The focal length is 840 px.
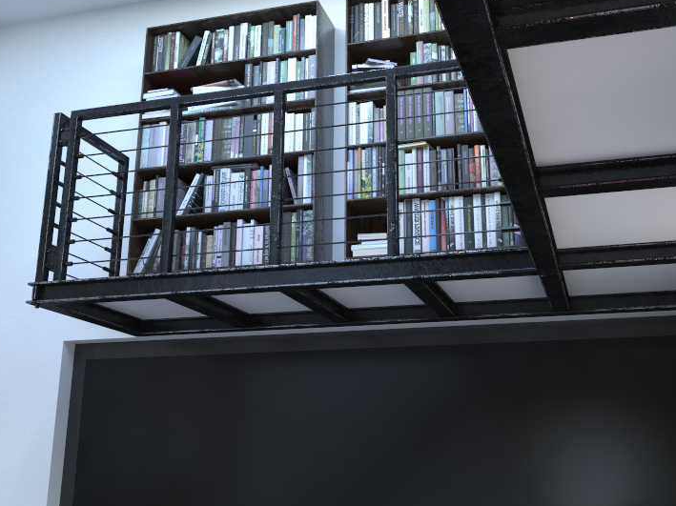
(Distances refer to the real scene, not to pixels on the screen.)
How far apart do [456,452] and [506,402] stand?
1.12 feet

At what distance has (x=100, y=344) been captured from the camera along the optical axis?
484 cm

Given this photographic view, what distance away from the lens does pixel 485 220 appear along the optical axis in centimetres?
395

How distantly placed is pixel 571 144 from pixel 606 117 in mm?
172

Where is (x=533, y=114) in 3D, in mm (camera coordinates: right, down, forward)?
(460, -326, 1972)

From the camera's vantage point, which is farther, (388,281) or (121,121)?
(121,121)

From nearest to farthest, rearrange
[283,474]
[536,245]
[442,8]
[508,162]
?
[442,8] → [508,162] → [536,245] → [283,474]

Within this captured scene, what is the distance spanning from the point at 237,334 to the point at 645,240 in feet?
7.57

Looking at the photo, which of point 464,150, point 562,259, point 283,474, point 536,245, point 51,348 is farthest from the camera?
point 51,348

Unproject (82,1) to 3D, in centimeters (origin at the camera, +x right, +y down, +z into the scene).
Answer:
(-159, -157, 523)

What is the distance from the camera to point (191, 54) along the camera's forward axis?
15.4ft

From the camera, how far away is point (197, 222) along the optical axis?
4510mm

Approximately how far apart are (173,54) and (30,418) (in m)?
2.17

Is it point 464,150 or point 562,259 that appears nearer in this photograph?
point 562,259

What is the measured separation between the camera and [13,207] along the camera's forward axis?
513cm

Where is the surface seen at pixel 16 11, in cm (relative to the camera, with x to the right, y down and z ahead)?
(-204, -153, 536)

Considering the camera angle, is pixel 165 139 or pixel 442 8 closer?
pixel 442 8

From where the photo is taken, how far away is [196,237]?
4.39 m

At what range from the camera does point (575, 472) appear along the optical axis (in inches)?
154

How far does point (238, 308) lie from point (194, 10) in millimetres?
1982

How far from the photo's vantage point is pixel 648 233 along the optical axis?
2922 mm

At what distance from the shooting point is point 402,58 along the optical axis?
4504mm

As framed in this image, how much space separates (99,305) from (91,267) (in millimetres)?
730
